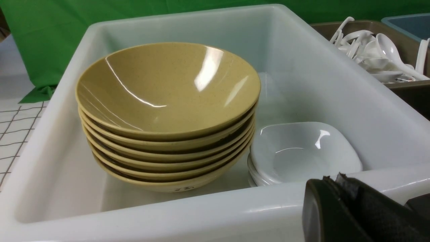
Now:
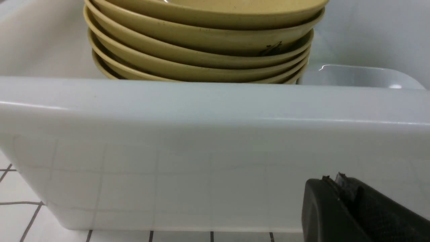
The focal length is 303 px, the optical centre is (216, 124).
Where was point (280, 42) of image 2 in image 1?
[229, 134]
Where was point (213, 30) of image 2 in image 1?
[181, 141]
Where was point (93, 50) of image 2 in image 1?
[95, 155]
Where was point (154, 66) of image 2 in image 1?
[144, 167]
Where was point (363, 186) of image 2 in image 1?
on the gripper
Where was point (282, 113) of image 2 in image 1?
[227, 215]
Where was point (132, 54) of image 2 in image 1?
[127, 161]
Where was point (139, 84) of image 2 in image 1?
[142, 211]
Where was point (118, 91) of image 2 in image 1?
[131, 219]
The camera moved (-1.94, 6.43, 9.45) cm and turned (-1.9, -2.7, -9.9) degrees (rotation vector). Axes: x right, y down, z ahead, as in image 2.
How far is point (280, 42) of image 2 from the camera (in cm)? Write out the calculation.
Same point in image 1: (229, 134)
Lens distortion: small
Corrected for the turn = (229, 134) rotated by (1.9, 2.7, 9.9) degrees = (242, 127)
Parallax in y = 127 - 42 = 85 px
Pixels from centre = 127 - 124 = 3 px
Depth = (focal length * move down - pixels from centre * move ahead) / parallax = (303 * 6.43 - 3 * 9.45) / 85 = (1948.29 - 28.35) / 85 = 1919.94 / 85 = 22.6 cm
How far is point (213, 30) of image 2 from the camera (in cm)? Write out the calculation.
Same point in image 1: (181, 141)
Lens distortion: small
Corrected for the turn = (181, 141) rotated by (1.9, 2.7, 9.9) degrees = (194, 126)
Parallax in y = 126 - 30 = 96 px
Pixels from centre = 126 - 124 = 2 px
Depth = (focal length * move down - pixels from centre * move ahead) / parallax = (303 * 6.43 - 2 * 9.45) / 96 = (1948.29 - 18.9) / 96 = 1929.39 / 96 = 20.1 cm
